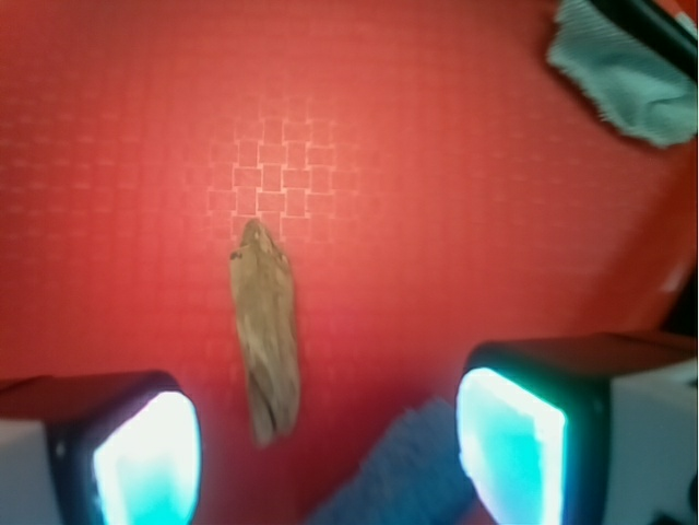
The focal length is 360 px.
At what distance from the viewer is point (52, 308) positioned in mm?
119

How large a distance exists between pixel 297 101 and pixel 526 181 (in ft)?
0.300

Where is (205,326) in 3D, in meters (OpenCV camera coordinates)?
(-0.043, 0.020, 0.123)

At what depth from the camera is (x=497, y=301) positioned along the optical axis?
13.2 centimetres

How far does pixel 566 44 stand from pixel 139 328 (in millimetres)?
188

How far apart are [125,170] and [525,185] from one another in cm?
14.7

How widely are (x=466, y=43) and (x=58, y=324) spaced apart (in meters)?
0.183

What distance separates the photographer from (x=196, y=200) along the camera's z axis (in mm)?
125

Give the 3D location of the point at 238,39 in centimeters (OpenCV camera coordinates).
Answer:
(-3.4, -8.4, 12.8)

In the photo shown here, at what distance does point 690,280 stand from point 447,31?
13.5 cm

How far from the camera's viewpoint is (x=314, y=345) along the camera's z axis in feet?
0.413

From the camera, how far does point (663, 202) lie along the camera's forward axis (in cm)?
13.9

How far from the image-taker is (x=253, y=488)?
12.2cm

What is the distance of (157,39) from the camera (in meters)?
0.126

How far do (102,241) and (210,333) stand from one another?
0.050 m

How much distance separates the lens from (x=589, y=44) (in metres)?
0.124

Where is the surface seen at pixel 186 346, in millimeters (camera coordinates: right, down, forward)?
(-50, 27, 123)

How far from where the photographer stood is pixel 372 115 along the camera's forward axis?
13.1 cm
